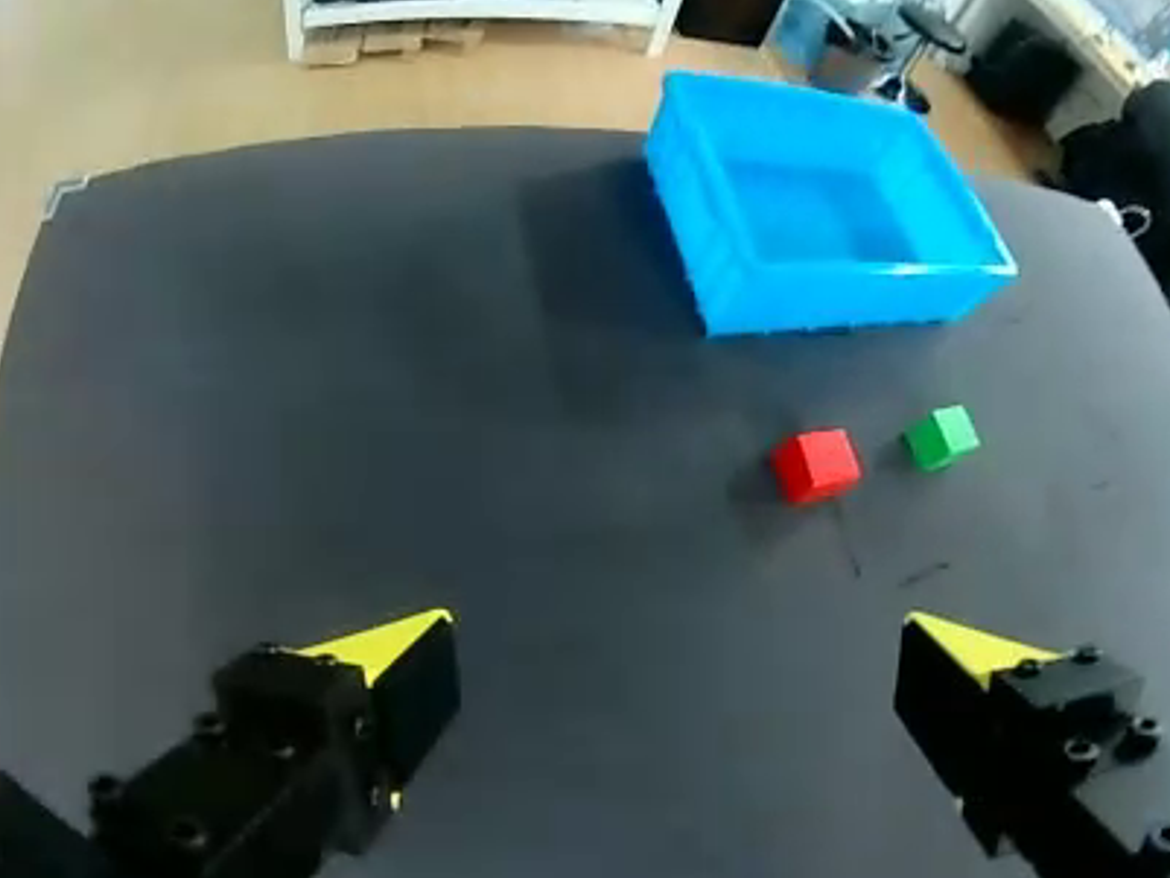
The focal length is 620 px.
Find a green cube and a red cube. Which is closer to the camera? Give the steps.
Green cube: pixel (943, 436), depth ≈ 34.0 cm
Red cube: pixel (812, 465), depth ≈ 30.4 cm
Depths: 30.4 < 34.0
Closer to the camera: red cube
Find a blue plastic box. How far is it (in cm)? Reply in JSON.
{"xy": [818, 211], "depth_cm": 43.6}
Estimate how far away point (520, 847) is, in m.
0.20
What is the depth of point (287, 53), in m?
1.29
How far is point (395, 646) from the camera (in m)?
0.09
